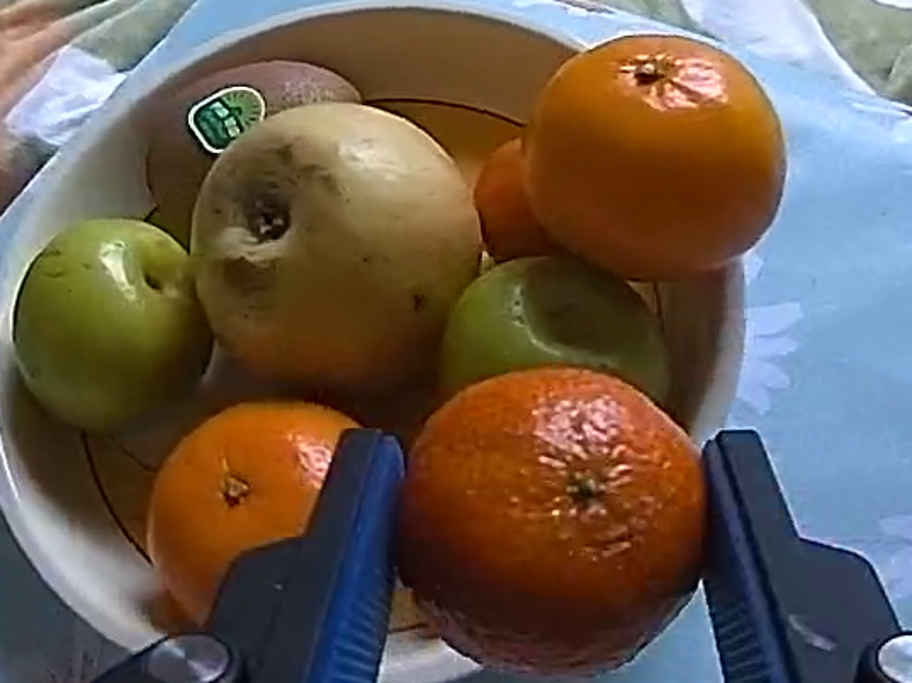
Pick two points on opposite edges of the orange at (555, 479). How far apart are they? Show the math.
Actual size ≈ 3.4 cm
Opposite edges: (534, 674), (568, 368)
Size in the image = √((568 − 534)² + (674 − 368)²) = 308 px
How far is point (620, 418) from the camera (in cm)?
11.2
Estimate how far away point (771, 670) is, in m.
0.08
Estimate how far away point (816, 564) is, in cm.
9.4
